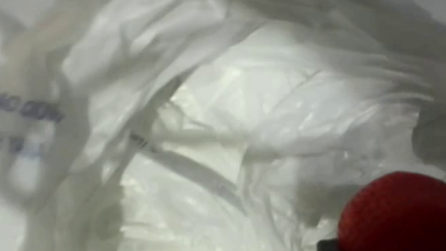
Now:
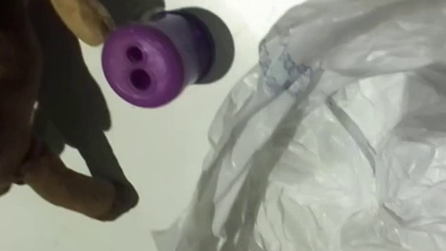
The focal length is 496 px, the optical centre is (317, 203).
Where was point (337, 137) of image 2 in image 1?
[184, 194]
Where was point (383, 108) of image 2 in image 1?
[228, 128]
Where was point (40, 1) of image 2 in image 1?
out of view
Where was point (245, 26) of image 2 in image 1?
out of view
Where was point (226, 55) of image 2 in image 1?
out of view
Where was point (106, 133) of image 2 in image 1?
out of view
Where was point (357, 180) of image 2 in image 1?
[241, 241]
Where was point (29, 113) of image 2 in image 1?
out of view
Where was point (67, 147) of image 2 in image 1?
out of view
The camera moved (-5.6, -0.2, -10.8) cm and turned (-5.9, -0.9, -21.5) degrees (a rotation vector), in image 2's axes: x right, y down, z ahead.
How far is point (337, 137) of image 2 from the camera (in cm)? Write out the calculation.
Same point in image 1: (184, 194)
Lens distortion: small
Corrected for the turn = (184, 194) rotated by (5.9, 0.9, 21.5) degrees = (213, 97)
Parallax in x = 213 − 337 = -124 px
Pixels from centre = 213 − 317 = -104 px
Depth = (focal length × move right − pixels from centre × move ahead) ÷ parallax = (496 × (-5.6) − (-104) × (-10.8)) ÷ (-124) = (-2777.6 − 1123.2) ÷ (-124) = -3900.8 ÷ (-124) = 31.5 cm
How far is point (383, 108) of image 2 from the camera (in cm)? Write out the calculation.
Same point in image 1: (228, 128)
Lens distortion: small
Corrected for the turn = (228, 128) rotated by (5.9, 0.9, 21.5) degrees = (278, 49)
Parallax in x = 278 − 383 = -105 px
Pixels from centre = 278 − 317 = -39 px
Depth = (focal length × move right − pixels from centre × move ahead) ÷ parallax = (496 × (-5.6) − (-39) × (-10.8)) ÷ (-105) = (-2777.6 − 421.2) ÷ (-105) = -3198.8 ÷ (-105) = 30.5 cm
